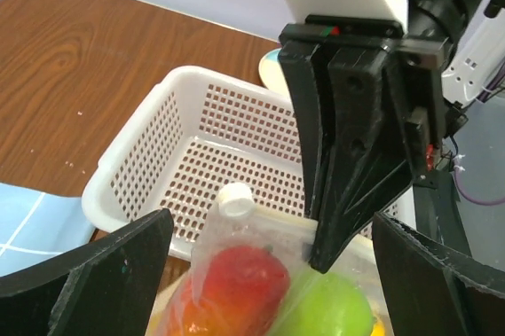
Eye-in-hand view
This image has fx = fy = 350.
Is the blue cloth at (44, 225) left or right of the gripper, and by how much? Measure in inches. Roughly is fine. left by 10 in
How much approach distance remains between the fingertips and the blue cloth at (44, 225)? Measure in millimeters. ~124 mm
